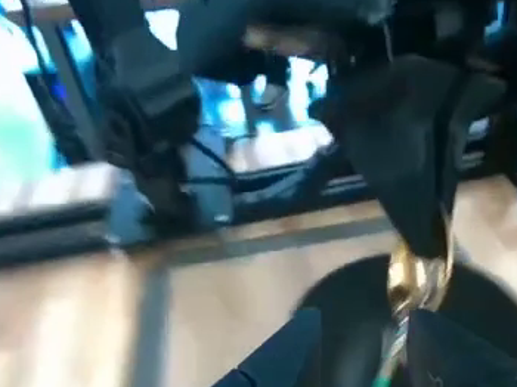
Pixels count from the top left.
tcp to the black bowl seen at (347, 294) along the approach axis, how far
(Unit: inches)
8.5 inches
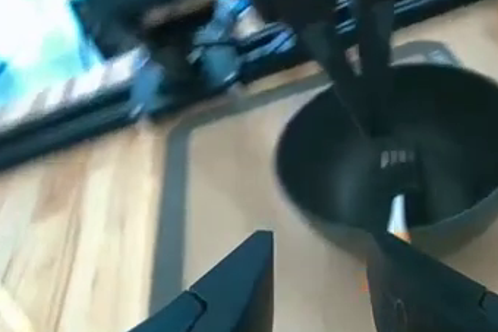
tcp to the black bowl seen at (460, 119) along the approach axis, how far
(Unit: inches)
8.7 inches
